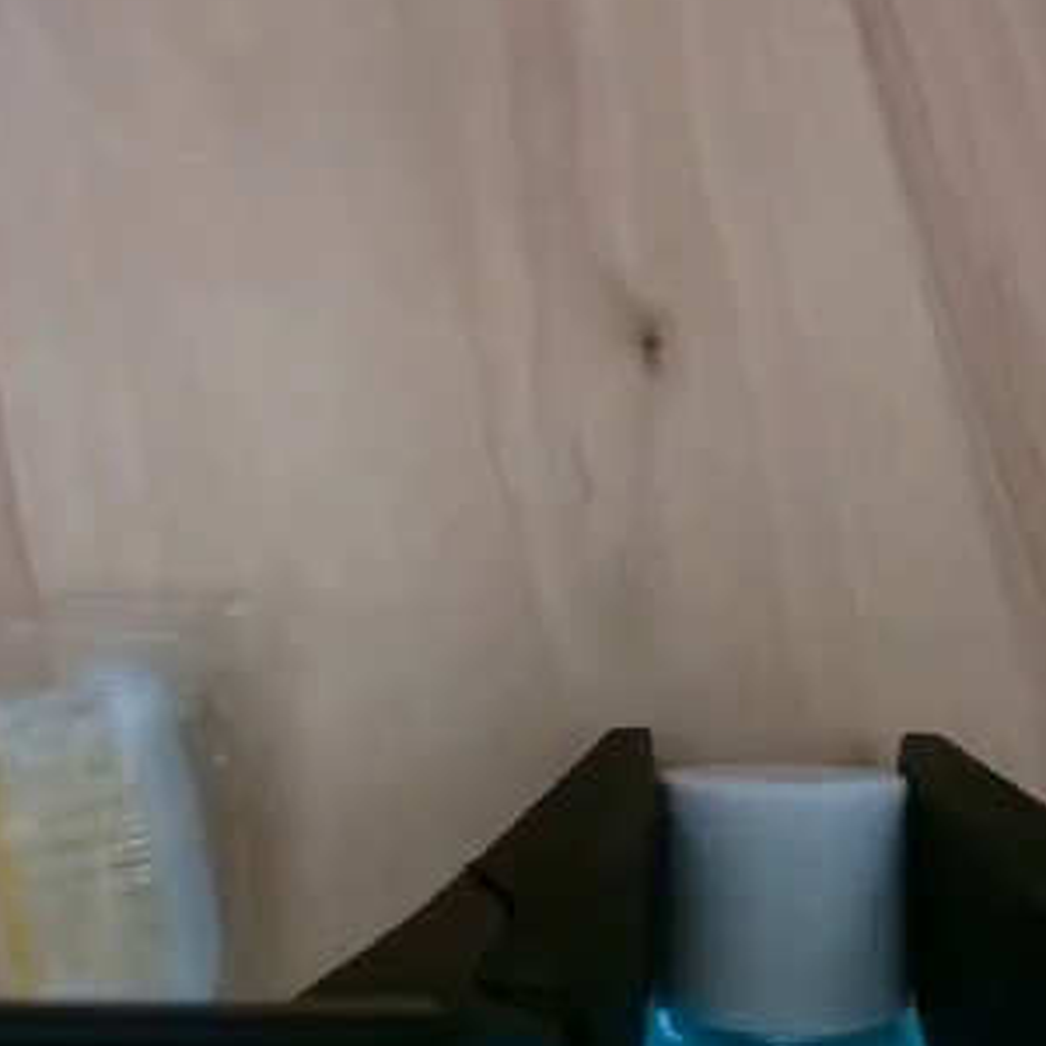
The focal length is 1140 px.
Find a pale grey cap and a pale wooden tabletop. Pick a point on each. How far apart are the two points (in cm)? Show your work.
Pale grey cap: pixel (781, 890), depth: about 9.2 cm
Pale wooden tabletop: pixel (585, 295), depth: about 12.1 cm
Offset across the image: about 5.9 cm
Depth offset = 12.1 - 9.2 = 2.9 cm
Distance = sqrt(offset across the image^2 + depth offset^2) = sqrt(5.9^2 + 2.9^2) = 6.6 cm
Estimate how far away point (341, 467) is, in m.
0.118
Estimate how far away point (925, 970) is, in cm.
8.9
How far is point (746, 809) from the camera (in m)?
0.093
